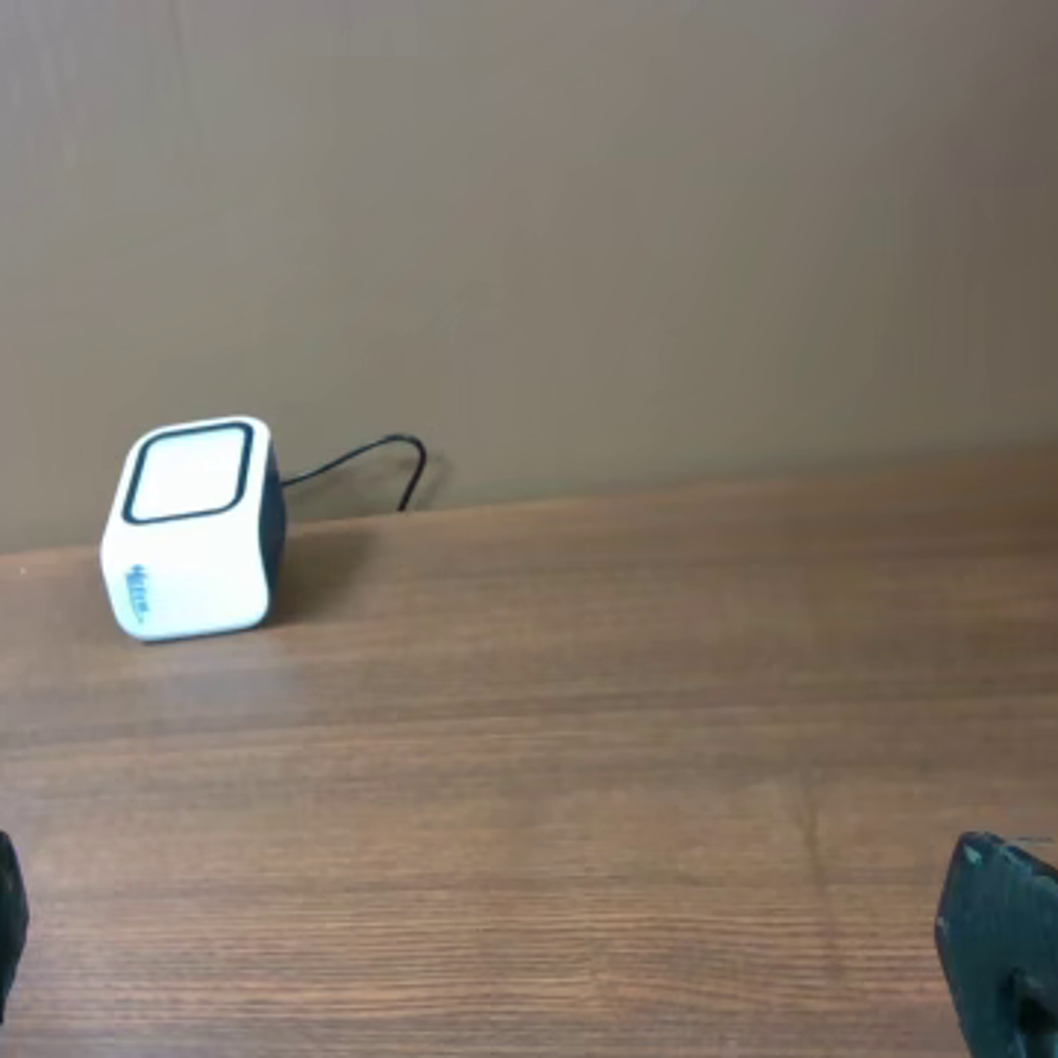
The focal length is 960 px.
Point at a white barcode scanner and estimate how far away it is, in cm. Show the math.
Pixel: (201, 515)
Edge pixels: (103, 540), (284, 517)
Apparent span = √((284 − 103)² + (540 − 517)²) = 182 px
Actual span ≈ 9.8 cm
Distance from the camera = focal length × actual span / apparent span = 960 × 9.8 / 182 = 51.7 cm
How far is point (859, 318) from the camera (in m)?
0.58
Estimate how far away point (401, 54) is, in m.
0.54
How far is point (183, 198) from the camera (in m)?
0.59
